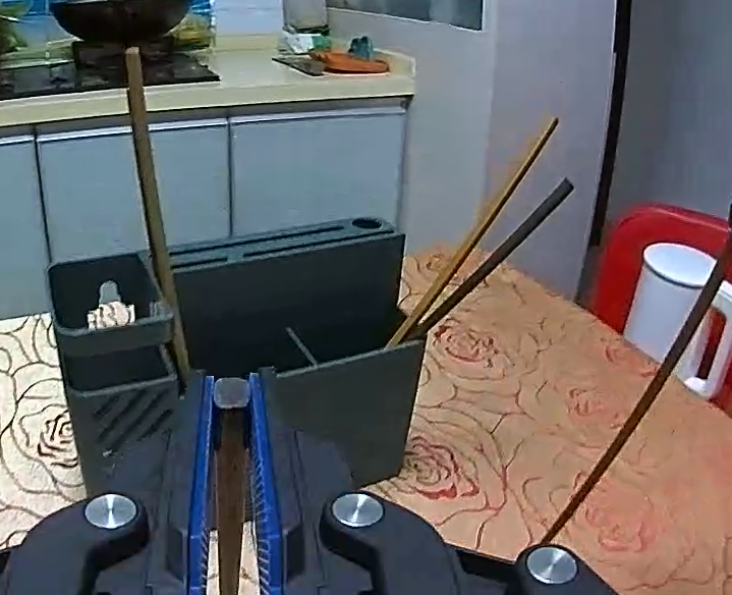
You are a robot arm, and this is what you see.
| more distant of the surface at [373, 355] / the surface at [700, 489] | The surface at [700, 489]. |
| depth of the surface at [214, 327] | 35 cm. |
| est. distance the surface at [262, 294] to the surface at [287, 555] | 28 cm. |
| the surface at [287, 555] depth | 8 cm. |
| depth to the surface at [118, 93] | 103 cm. |
